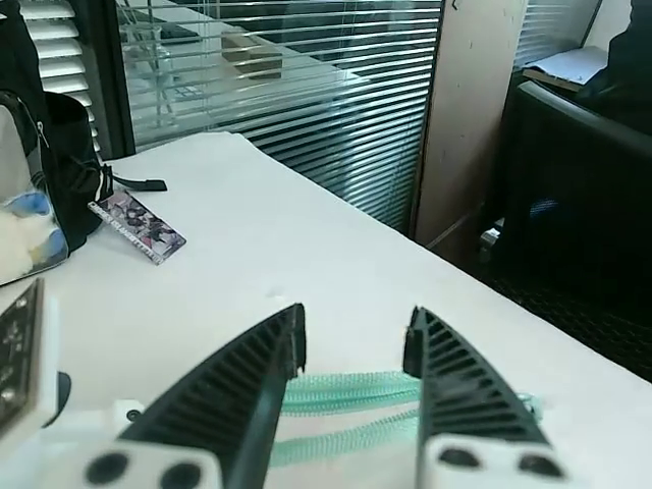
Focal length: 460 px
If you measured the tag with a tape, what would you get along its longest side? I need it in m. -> 0.101 m.
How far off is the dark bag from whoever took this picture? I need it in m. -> 0.425 m.
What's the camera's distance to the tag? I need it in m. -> 0.527 m.
